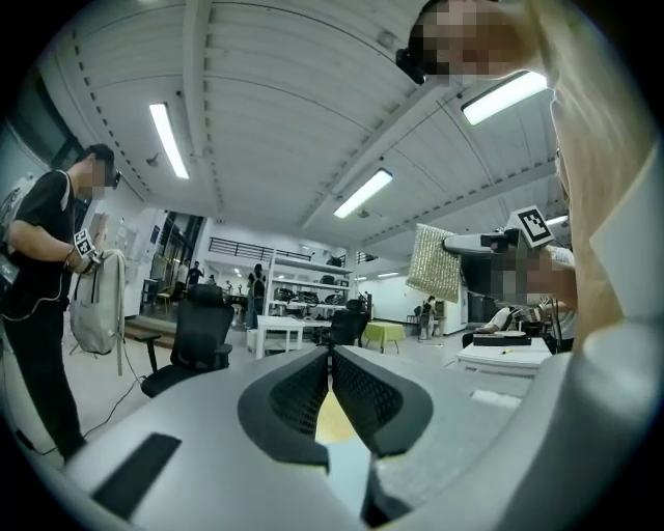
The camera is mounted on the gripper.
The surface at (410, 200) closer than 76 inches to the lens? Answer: no
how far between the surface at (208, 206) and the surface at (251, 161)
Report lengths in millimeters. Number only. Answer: 1865
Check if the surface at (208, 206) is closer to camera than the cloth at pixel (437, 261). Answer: no
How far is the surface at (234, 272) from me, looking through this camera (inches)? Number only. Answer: 223.8
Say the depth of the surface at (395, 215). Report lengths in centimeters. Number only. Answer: 318.7
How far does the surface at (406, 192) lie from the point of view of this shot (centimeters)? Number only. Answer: 245.0
